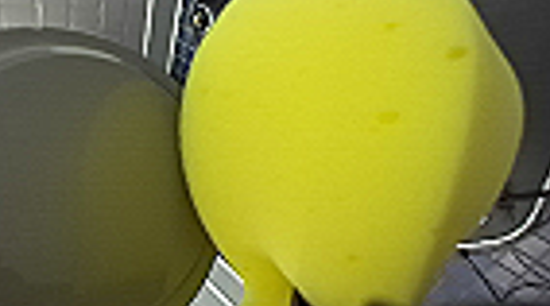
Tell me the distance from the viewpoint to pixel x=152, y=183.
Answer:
It's 13.4 cm away.
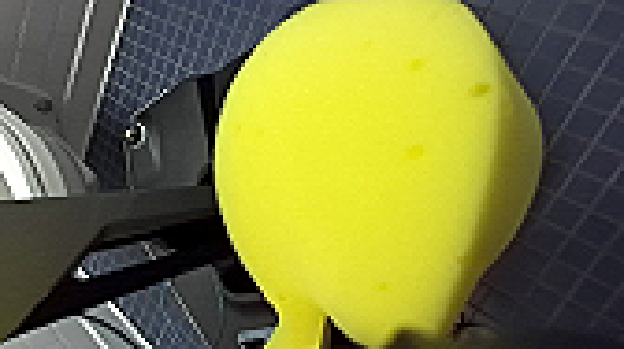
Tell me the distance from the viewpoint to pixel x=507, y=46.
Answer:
It's 61.2 cm away.
